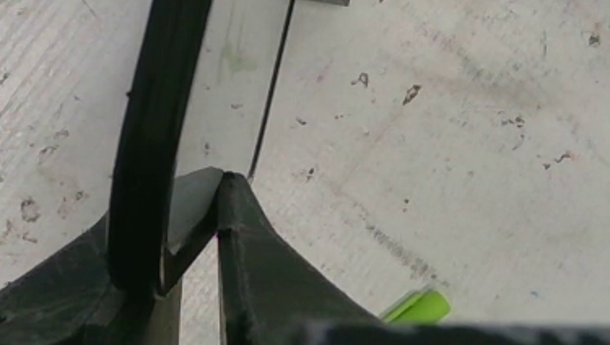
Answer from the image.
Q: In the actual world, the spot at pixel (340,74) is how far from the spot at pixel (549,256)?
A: 12.9 centimeters
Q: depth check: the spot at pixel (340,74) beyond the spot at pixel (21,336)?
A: yes
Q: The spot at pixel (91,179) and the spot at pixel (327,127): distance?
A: 9.8 centimeters
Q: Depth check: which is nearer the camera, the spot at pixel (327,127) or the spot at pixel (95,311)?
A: the spot at pixel (95,311)
